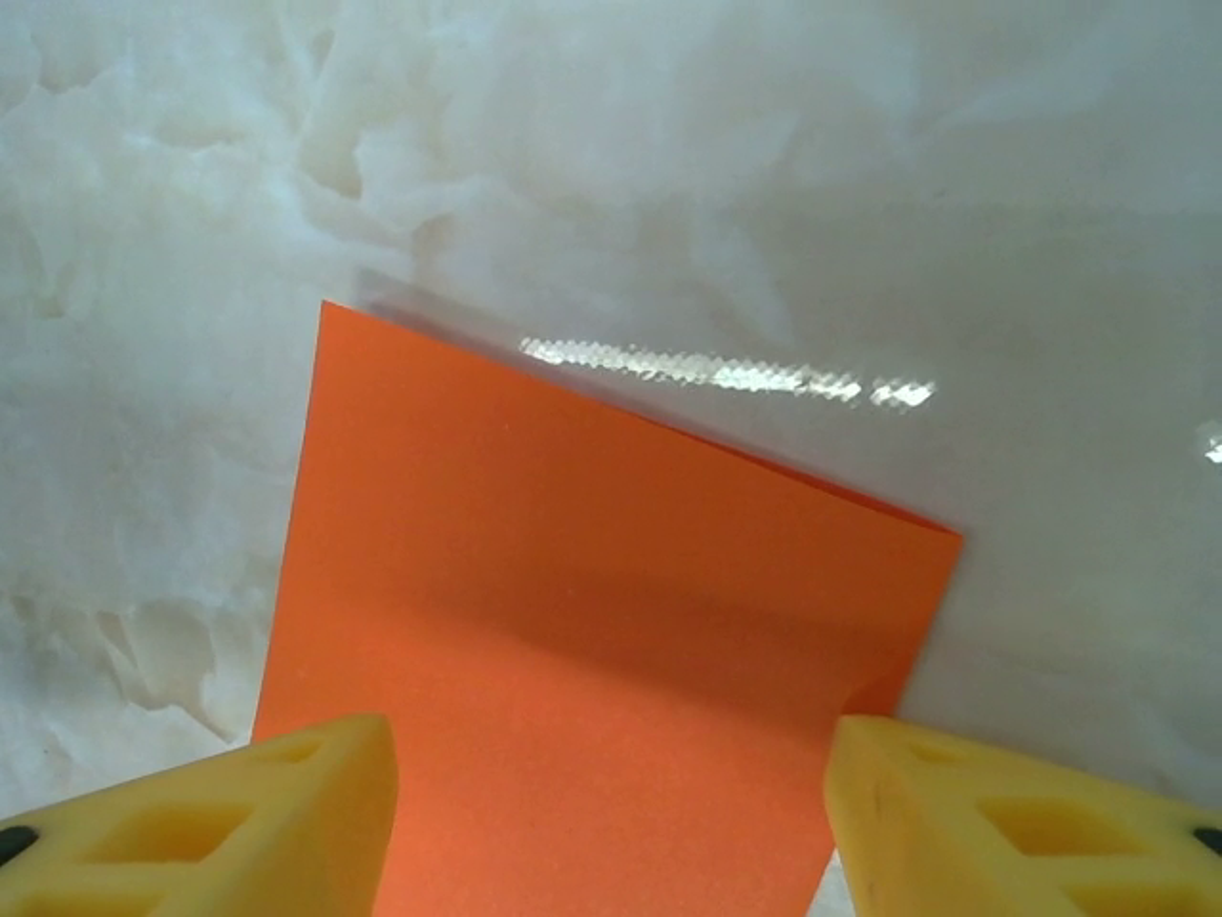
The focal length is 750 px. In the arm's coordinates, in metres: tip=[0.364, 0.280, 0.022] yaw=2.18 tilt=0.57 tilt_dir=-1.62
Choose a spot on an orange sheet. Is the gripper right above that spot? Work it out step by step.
Orange sheet: pixel (613, 621)
Where the gripper would land: (652, 715)
Offset right in the picture: about -0.005 m
Offset up in the picture: about 0.012 m
Picture right, in the arm's axes = (cos(yaw), sin(yaw)) = (cos(2.18), sin(2.18)) = (-0.572, 0.820)
Picture up, in the arm's axes = (-sin(yaw), cos(yaw)) = (-0.820, -0.572)
Move = offset right * picture right + offset up * picture up = -0.005 * (-0.572, 0.820) + 0.012 * (-0.820, -0.572) = (-0.007, -0.011) m
New position = tip + move = (0.364, 0.280) + (-0.007, -0.011) = (0.357, 0.269) m
Length of the move = sqrt((-0.007)^2 + (-0.011)^2) = 0.013 m
Lined up (within 0.02 m)? 0.013 < 0.02, so yes
